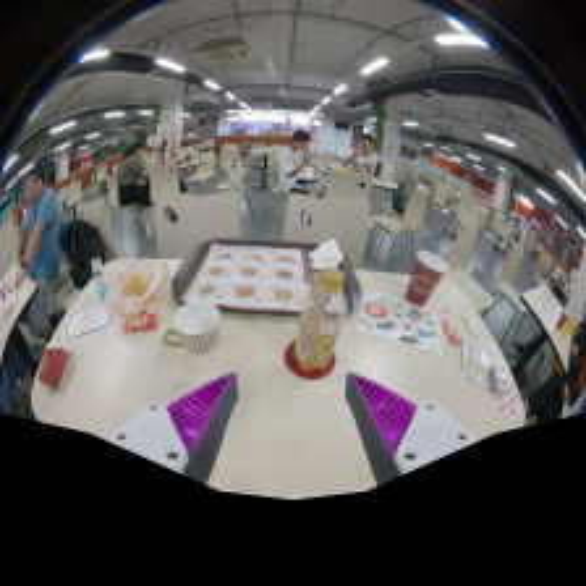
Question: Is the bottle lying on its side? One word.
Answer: No

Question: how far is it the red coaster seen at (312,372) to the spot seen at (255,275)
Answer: approx 28.2 cm

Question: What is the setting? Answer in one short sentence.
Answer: It is a large indoor dining area with many tables and chairs.

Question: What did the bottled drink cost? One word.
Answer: Unknown

